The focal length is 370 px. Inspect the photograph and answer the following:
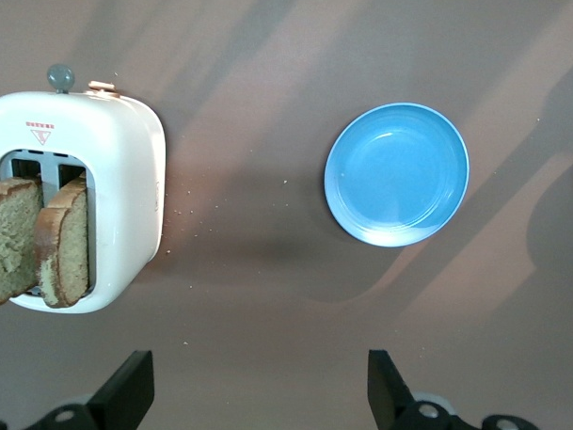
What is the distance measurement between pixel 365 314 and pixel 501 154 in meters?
0.31

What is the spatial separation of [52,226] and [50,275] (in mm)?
41

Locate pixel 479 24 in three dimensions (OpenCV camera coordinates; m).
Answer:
(0.250, -0.246, 0.472)

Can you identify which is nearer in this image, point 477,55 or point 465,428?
point 465,428

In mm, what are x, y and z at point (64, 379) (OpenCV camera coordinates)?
(-362, 269, 585)

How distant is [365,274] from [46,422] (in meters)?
0.50

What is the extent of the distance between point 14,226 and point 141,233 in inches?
4.91

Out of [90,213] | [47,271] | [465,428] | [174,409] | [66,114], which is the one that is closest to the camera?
[465,428]

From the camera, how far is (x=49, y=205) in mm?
307

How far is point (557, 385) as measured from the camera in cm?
64.4

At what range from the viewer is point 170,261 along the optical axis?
539 millimetres

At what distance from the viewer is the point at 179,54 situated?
46.2 cm

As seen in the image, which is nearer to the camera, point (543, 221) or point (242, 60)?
point (242, 60)

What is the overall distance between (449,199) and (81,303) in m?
0.48

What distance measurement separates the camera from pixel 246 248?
0.54 metres

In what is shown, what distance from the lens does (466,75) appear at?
48.9 cm

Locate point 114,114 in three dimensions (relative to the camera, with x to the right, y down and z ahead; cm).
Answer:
(-16.8, -9.8, 35.4)

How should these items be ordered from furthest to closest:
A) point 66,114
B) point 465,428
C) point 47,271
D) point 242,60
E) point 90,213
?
1. point 242,60
2. point 90,213
3. point 66,114
4. point 47,271
5. point 465,428

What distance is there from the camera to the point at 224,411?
620mm

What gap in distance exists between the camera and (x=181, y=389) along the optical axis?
602 mm

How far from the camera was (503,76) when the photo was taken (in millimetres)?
492

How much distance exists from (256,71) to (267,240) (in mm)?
232

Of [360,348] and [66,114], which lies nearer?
[66,114]
